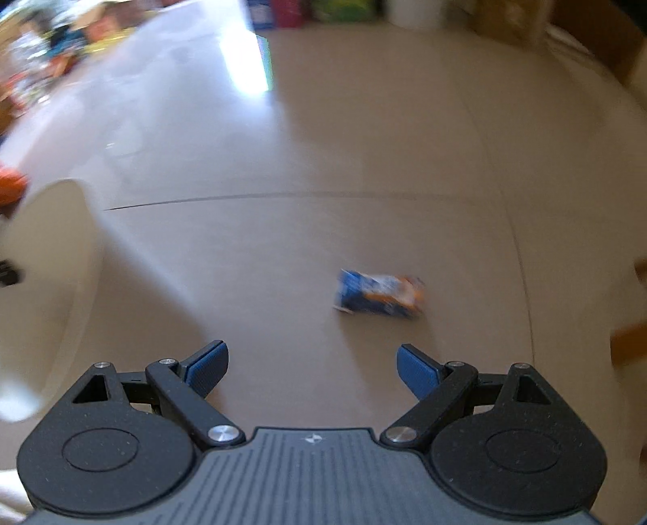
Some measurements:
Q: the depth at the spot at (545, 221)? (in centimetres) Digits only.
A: 38.9
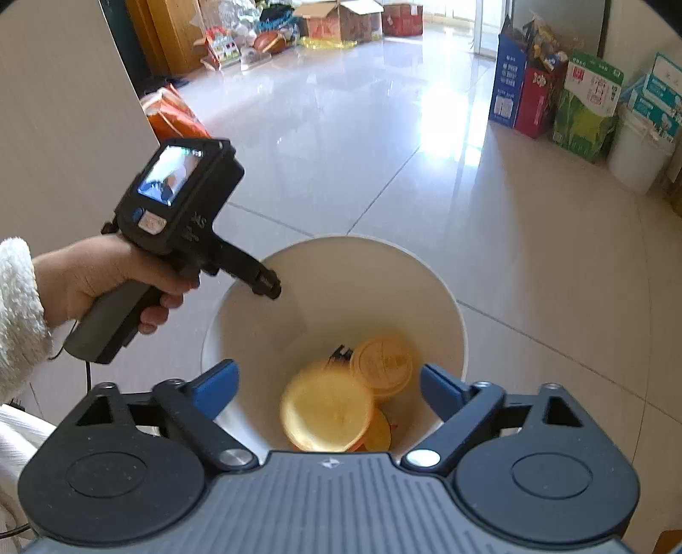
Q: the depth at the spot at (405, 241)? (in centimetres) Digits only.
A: 66.6
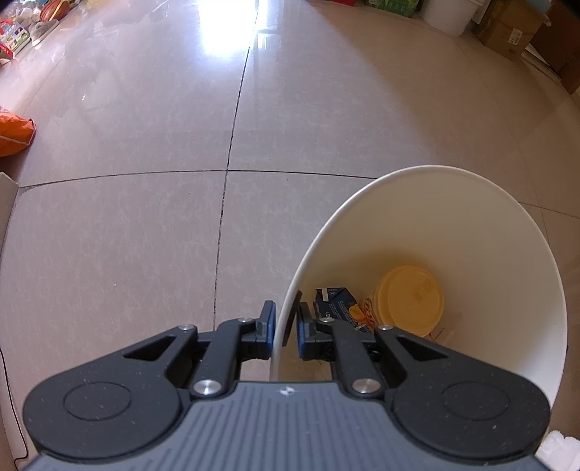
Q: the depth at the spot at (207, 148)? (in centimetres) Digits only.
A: 45.2
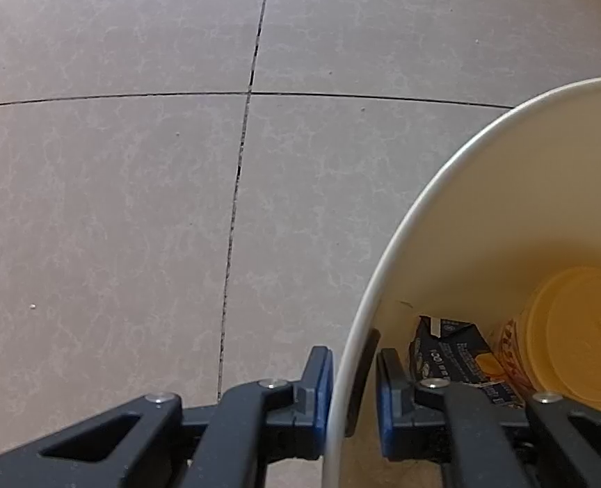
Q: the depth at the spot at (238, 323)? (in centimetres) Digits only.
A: 39.9
